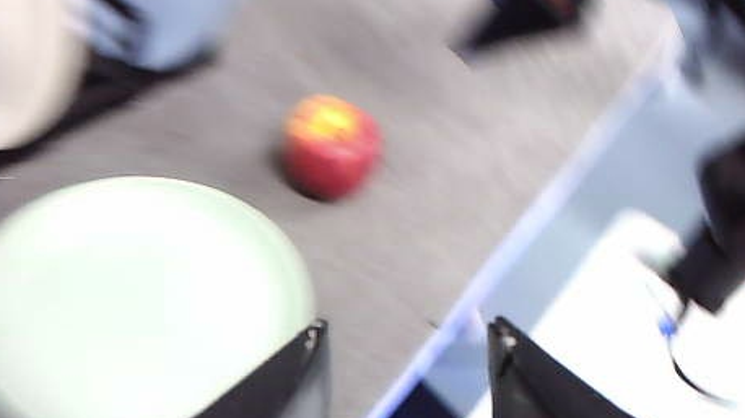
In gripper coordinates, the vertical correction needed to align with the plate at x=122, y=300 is 161 millimeters down.
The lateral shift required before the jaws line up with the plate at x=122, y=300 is 187 millimeters left.
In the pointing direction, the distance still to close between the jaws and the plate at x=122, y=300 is 311 millimeters.
